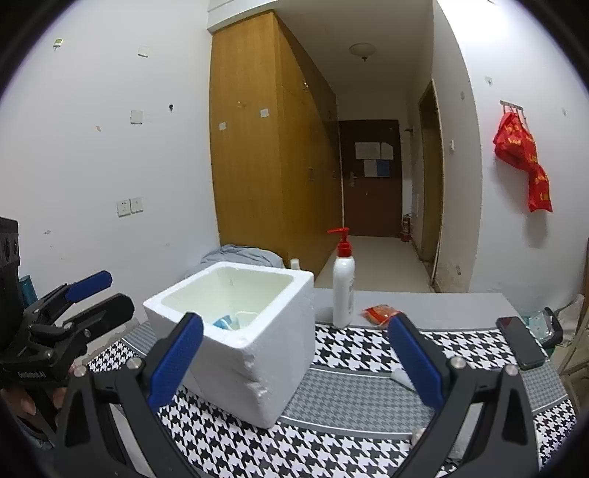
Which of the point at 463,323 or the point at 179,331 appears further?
the point at 463,323

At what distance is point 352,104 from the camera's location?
3.192 metres

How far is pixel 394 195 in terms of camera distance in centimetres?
346.4

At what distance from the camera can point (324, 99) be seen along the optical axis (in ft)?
8.257

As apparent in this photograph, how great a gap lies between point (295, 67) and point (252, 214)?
1376mm

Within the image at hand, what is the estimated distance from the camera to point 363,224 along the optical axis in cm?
379.8

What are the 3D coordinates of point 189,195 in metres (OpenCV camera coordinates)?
(-0.728, -0.383, 1.407)

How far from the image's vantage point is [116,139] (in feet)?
2.642

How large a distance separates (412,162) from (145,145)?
3530 mm

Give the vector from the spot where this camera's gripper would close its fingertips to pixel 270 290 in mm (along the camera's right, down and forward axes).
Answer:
(-39, 25, 209)

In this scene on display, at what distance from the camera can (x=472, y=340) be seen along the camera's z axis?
315mm

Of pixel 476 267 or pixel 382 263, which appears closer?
pixel 476 267

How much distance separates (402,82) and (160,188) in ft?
11.489

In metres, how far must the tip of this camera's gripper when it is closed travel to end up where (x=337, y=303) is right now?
0.305

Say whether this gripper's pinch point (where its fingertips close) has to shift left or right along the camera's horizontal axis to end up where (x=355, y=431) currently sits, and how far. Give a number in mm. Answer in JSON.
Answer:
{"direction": "right", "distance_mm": 76}

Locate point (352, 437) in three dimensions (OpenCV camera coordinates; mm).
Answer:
(72, 234, 202)

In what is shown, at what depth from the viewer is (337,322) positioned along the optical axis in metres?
0.428

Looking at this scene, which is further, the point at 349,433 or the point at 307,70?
the point at 307,70

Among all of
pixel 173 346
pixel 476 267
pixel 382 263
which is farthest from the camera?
pixel 382 263

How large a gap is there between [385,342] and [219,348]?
0.315 meters

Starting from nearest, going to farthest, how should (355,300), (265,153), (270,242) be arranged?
(355,300), (265,153), (270,242)

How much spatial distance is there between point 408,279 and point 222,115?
2.316m

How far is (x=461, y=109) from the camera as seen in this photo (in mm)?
965

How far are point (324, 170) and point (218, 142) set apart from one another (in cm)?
141.7

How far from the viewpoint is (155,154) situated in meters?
1.081

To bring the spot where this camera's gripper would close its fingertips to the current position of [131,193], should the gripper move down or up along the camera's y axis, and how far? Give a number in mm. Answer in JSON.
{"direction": "up", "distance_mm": 349}

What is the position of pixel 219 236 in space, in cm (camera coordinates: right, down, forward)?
(-61.0, -10.9, 176.1)
